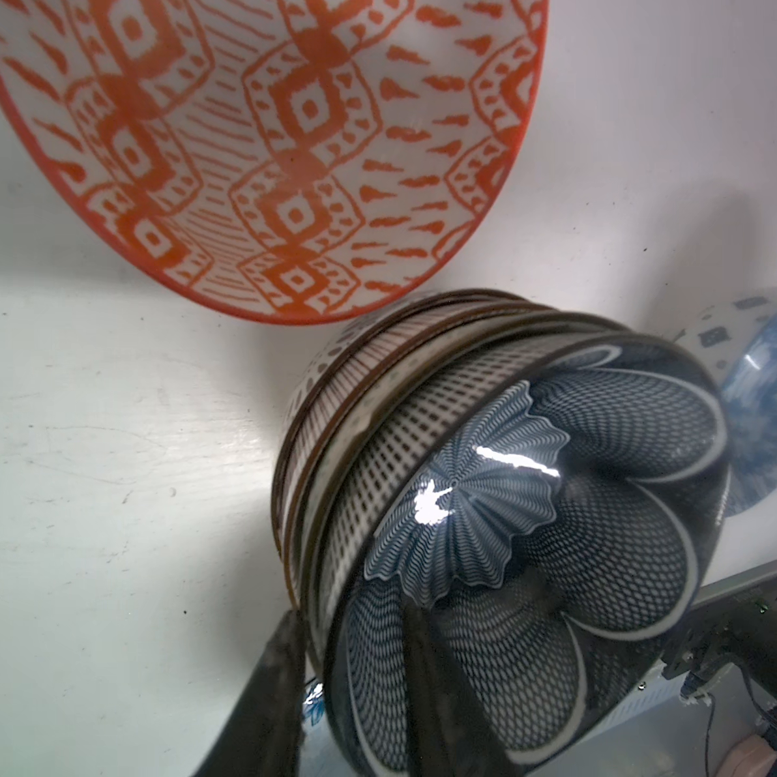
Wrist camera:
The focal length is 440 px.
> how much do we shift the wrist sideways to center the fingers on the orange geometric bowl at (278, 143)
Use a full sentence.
Relative to the jaws, the side-to-side position of the orange geometric bowl is 1.0 in to the left.
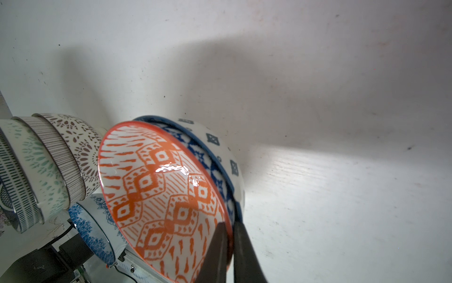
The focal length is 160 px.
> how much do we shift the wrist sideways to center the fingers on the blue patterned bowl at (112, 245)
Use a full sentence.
Relative to the jaws, the side-to-side position of the blue patterned bowl at (112, 245) is 6.6 in to the left.
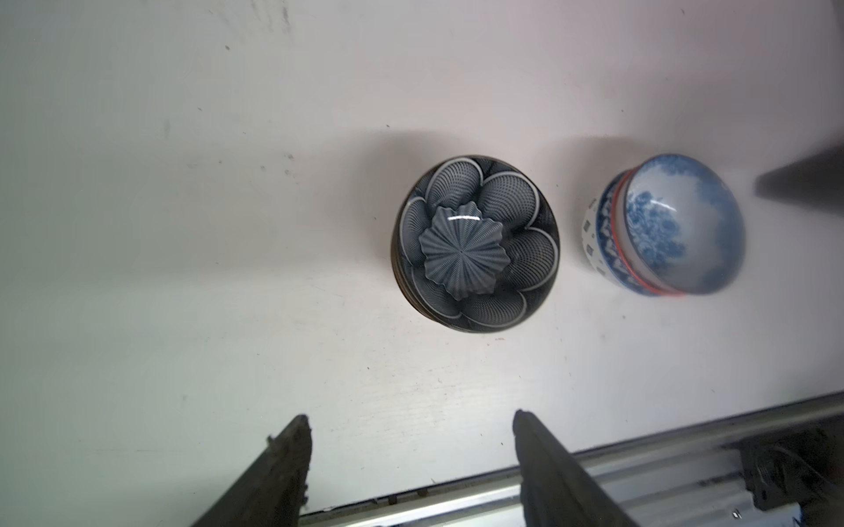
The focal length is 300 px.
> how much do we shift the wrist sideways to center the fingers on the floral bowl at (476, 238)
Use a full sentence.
Relative to the jaws, the side-to-side position of the floral bowl at (476, 238) is 1.9 in to the right.
